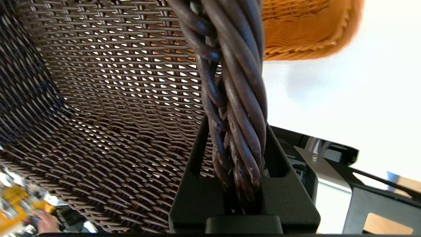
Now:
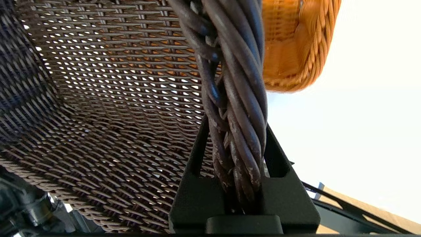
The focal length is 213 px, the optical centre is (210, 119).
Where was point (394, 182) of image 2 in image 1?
out of view
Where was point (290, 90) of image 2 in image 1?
[324, 54]
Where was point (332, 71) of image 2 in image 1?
[381, 39]
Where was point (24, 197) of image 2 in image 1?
hidden
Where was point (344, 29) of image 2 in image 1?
out of view
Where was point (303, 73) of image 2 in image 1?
[339, 34]
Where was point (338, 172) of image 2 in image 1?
[404, 155]
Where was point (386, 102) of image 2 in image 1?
out of view
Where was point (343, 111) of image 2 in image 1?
[401, 82]
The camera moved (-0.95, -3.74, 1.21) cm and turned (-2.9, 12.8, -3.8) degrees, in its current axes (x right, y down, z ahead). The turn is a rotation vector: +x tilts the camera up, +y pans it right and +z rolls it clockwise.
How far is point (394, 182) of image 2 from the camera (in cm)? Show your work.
Same point in image 1: out of view, so can't triangulate
Estimated depth ~ 31.6 cm
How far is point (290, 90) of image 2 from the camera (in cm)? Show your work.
Same point in image 1: (324, 54)
Lens distortion: small
With the camera's turn undone = (324, 54) rotated by (2.9, -12.8, 3.8) degrees = (274, 54)
Shift in y = 54 - 90 = -36 px
Pixels from centre = 54 - 119 = -65 px
Depth = (focal length * move down - pixels from centre * move ahead) / shift = (213 * (-3.74) - (-65) * 1.21) / (-36) = (-796.62 - (-78.65)) / (-36) = -717.97 / (-36) = 19.9 cm
